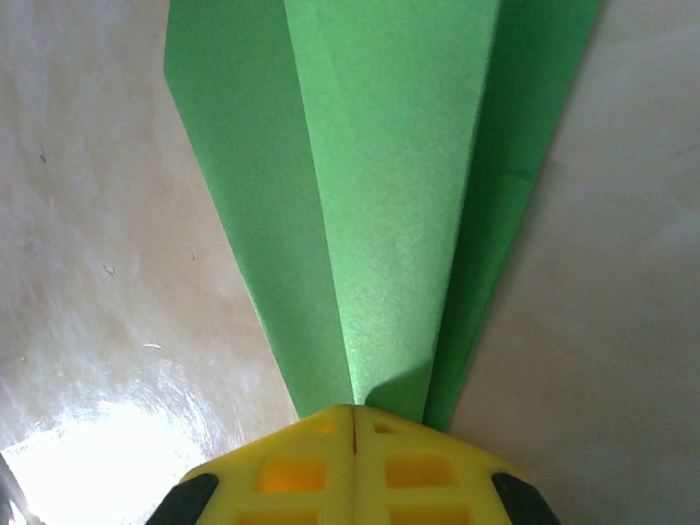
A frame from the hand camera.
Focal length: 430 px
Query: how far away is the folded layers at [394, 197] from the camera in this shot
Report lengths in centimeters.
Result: About 7.7 centimeters
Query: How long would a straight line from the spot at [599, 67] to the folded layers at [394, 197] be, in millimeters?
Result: About 36 millimeters
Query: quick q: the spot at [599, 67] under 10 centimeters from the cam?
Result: Yes
